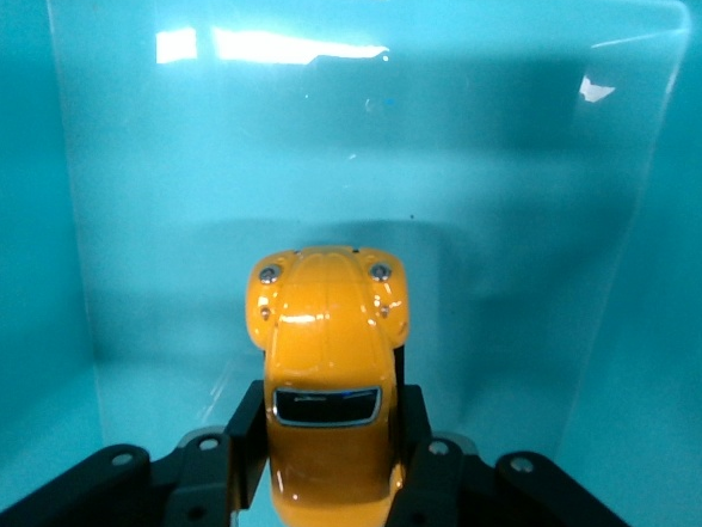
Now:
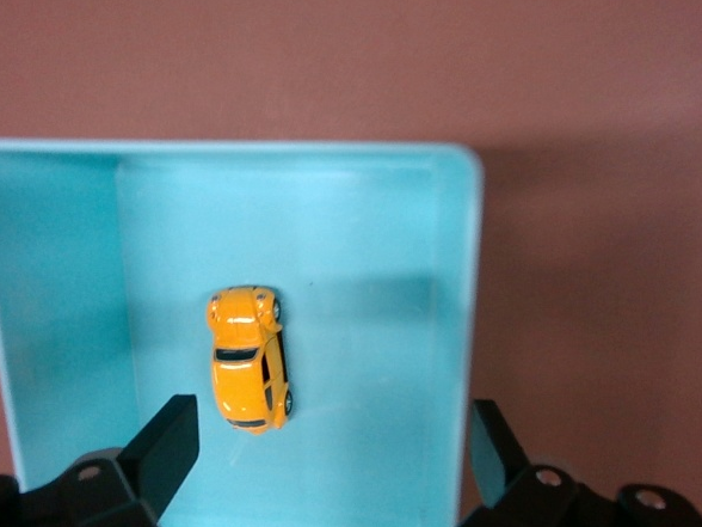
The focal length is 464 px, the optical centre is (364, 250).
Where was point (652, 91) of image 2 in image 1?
out of view
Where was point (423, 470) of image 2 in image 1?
hidden
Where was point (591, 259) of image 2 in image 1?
out of view
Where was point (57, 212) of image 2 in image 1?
out of view
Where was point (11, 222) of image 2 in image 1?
out of view
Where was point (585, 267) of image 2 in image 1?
out of view
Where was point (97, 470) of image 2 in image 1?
on the gripper
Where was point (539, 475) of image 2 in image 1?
on the gripper
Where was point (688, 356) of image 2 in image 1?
out of view
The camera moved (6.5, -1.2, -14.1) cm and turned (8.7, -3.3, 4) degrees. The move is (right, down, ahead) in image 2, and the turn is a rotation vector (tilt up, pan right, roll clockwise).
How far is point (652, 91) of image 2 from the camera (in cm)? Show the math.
Same point in image 1: out of view, so can't triangulate
Depth ≈ 27.8 cm
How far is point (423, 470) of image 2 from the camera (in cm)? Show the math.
Same point in image 1: hidden, so can't triangulate
Depth ≈ 34.3 cm
